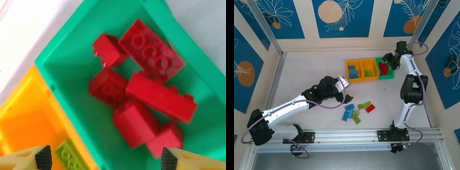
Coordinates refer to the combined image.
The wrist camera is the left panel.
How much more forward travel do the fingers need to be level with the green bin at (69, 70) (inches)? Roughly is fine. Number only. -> 5
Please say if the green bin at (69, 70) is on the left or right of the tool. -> left
